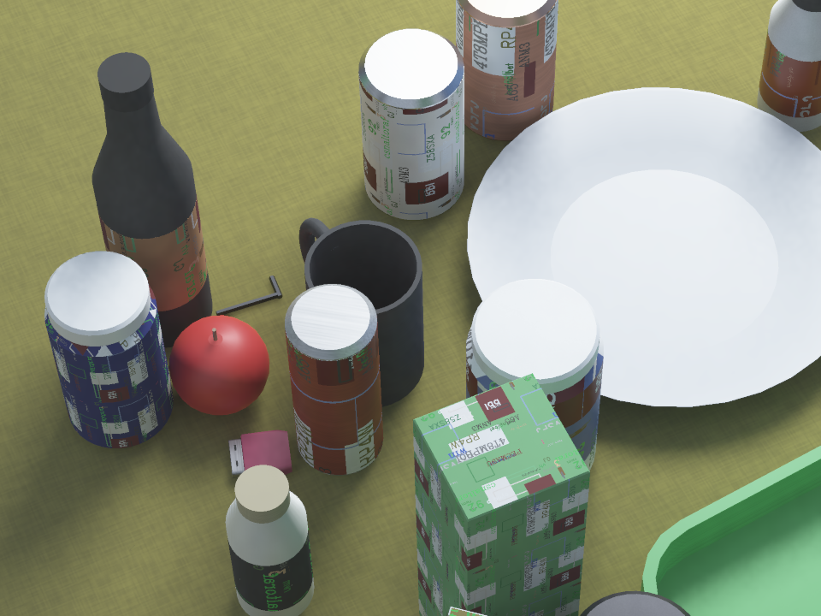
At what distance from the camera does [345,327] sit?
4.436 ft

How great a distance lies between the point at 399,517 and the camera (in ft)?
4.706

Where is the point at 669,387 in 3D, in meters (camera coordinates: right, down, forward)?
(0.159, 0.049, 1.464)

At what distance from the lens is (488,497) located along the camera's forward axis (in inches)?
47.03

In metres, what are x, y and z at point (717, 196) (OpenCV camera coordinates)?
(0.203, -0.074, 1.566)

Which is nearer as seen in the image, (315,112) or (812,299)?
(812,299)

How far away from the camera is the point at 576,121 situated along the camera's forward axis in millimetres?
1584

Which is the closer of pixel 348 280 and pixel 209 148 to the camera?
pixel 348 280

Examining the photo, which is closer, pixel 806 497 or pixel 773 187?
pixel 806 497

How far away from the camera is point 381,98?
4.819ft

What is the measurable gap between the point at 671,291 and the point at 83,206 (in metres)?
0.392

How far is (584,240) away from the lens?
1547mm

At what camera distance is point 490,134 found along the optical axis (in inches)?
62.73

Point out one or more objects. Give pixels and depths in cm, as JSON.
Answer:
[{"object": "plug", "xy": [260, 452], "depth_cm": 145.2}, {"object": "hex key", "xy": [255, 301], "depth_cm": 152.4}]

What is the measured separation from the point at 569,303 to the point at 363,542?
0.197 m

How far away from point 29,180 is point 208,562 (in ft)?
1.056

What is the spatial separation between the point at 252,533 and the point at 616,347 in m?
0.296

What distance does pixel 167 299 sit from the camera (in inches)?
57.79
